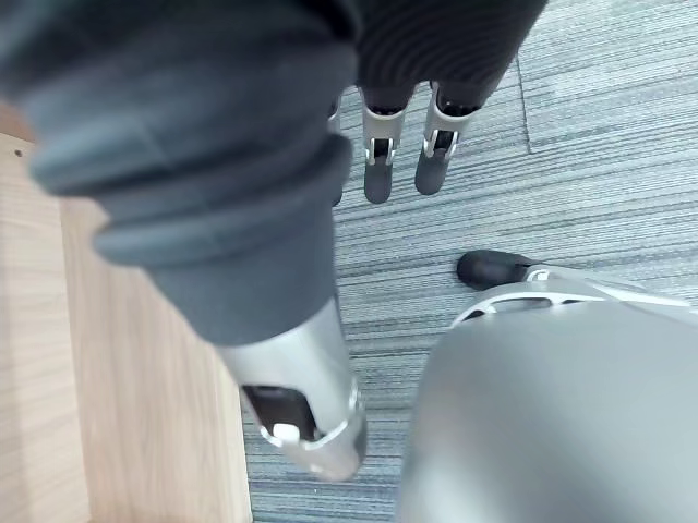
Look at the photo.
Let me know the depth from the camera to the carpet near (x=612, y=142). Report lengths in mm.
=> I'd say 505 millimetres.
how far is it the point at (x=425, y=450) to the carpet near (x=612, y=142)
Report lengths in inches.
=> I get 23.2 inches.
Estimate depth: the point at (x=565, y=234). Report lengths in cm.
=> About 52.4 centimetres.
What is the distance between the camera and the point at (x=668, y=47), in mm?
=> Looks like 482 millimetres.
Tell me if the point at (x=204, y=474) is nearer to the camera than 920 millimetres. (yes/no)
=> yes
